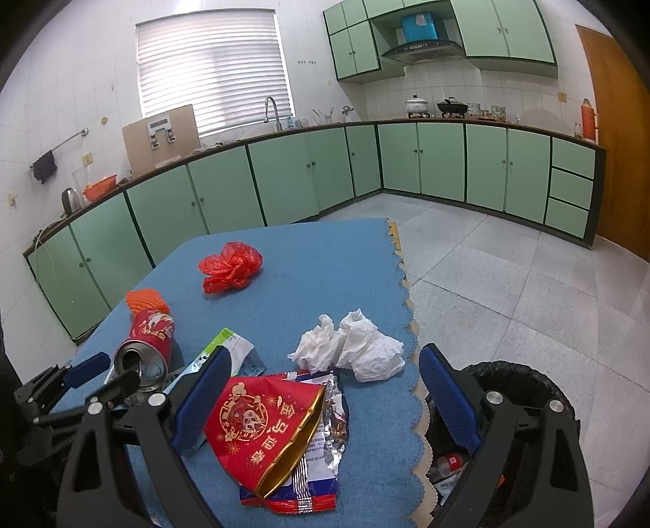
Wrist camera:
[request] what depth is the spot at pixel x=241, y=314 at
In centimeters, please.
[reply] Approx. 31.4 cm
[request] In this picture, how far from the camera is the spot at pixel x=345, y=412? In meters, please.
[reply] Approx. 0.175 m
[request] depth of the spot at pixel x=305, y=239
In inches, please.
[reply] Approx. 19.0 in
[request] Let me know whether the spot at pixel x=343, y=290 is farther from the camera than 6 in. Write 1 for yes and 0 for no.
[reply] 1
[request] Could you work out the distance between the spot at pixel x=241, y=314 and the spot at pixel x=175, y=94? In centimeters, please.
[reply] Approx. 214.9 cm
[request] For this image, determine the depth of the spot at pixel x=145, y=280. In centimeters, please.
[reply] Approx. 46.7 cm
